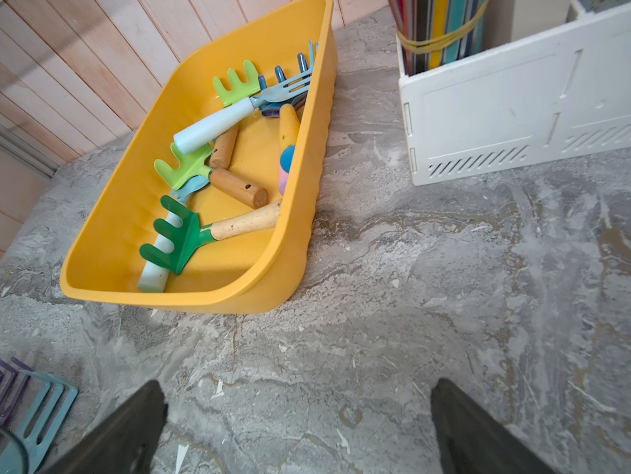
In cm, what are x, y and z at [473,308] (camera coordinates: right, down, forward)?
(9.8, 4.2, 18.1)

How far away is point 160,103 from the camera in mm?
359

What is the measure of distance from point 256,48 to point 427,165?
0.297m

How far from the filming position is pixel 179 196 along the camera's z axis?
34.1cm

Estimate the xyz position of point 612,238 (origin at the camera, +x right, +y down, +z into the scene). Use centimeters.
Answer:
(17.2, 0.1, 17.2)

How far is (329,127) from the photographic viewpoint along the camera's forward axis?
0.316 meters

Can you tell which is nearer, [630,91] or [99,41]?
[630,91]

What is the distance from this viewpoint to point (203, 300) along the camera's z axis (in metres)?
0.168

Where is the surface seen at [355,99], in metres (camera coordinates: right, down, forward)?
(0.044, -0.146, 0.322)

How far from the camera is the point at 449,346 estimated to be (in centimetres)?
17.5

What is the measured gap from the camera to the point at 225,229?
0.881 feet

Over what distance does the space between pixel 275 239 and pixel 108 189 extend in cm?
24.2

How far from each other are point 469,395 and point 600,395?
5.6 centimetres

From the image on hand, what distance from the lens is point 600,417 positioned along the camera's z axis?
0.459ft

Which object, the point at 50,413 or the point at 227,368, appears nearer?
the point at 227,368

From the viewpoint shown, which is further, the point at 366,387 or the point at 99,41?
the point at 99,41

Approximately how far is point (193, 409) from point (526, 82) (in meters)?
0.304

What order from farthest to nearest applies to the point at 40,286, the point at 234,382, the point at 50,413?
the point at 40,286 → the point at 50,413 → the point at 234,382

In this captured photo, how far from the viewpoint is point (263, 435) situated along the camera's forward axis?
0.189 m

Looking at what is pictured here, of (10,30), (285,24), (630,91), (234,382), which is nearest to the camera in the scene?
(630,91)

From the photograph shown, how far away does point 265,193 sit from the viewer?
0.281 metres

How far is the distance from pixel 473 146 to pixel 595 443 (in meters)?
0.162

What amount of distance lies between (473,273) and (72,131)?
0.797m
